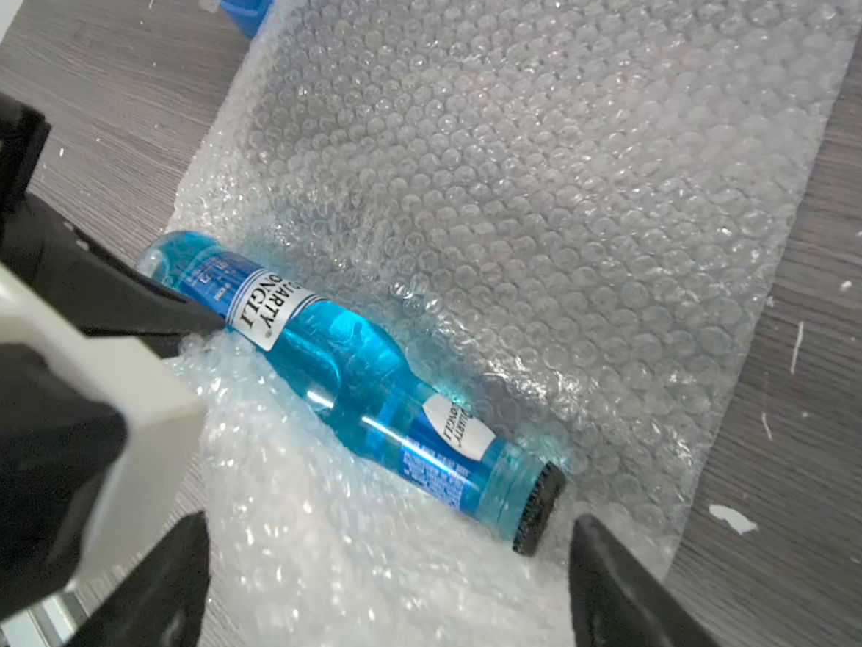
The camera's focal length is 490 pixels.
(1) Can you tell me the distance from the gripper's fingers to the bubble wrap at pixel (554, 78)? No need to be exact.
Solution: It measures 19 centimeters.
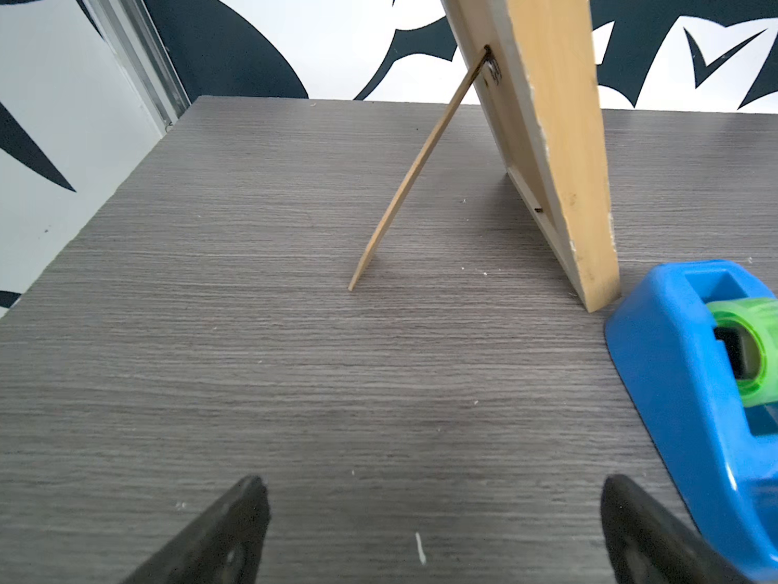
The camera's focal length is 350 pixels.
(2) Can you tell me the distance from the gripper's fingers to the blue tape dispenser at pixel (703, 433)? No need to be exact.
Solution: It measures 12 centimeters.
